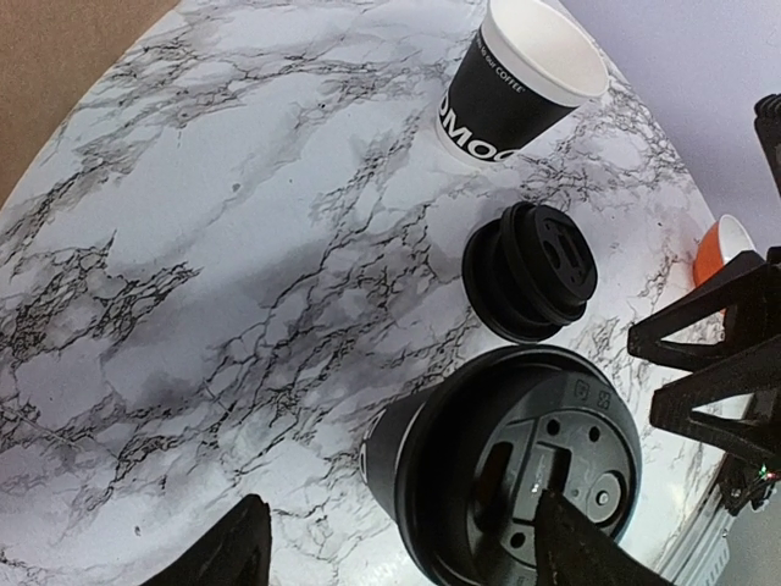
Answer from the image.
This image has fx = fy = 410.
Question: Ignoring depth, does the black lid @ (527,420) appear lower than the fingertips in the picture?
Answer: no

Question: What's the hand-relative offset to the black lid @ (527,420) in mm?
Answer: right 34 millimeters / up 15 millimeters / forward 19 millimeters

